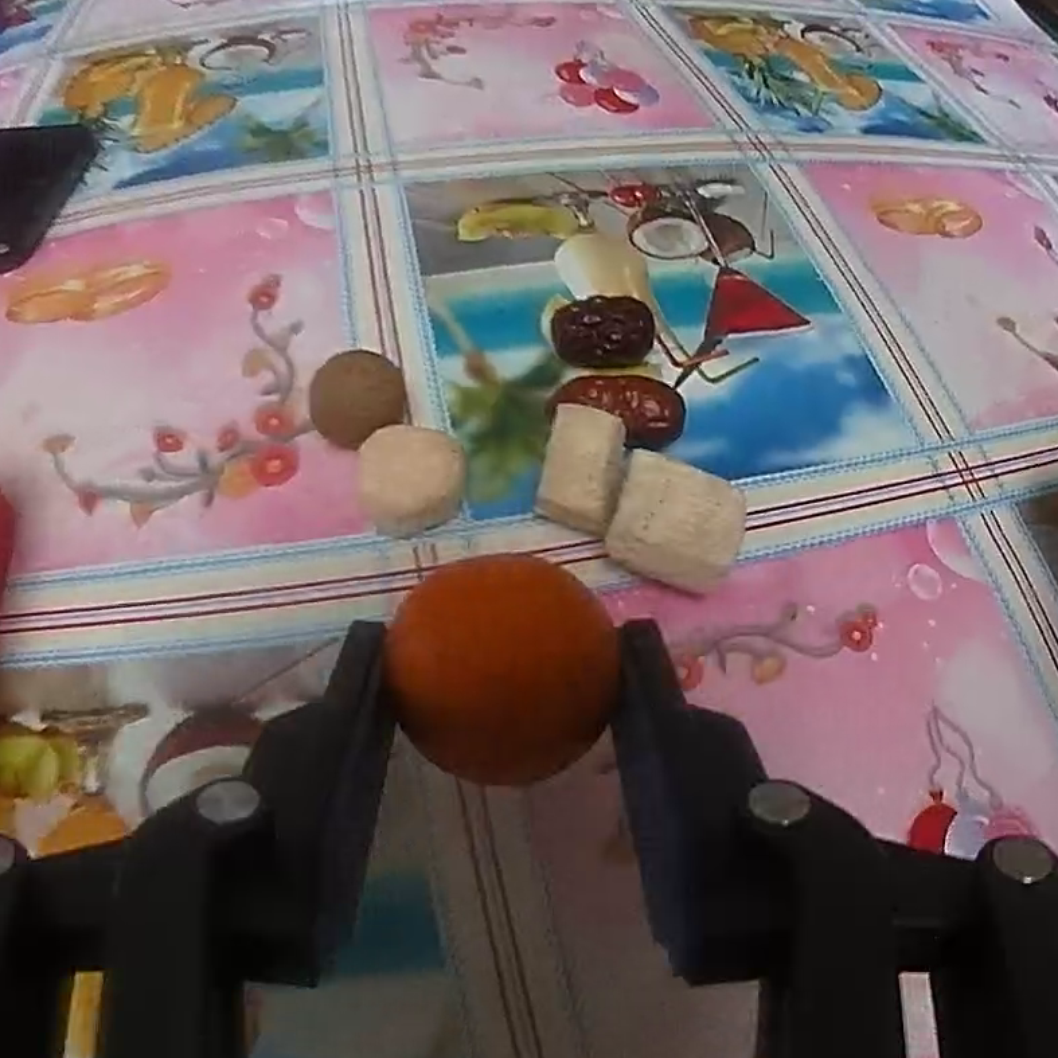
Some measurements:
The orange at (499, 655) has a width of 3 centimeters.
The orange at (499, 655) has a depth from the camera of 11 centimeters.
